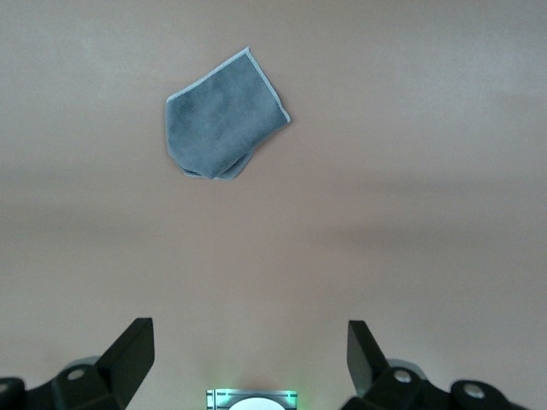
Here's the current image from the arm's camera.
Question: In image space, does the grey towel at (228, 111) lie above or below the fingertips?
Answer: above

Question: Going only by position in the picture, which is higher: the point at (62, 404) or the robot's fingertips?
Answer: the robot's fingertips

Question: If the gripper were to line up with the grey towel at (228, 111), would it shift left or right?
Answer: left

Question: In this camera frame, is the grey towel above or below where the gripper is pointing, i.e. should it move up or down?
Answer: up

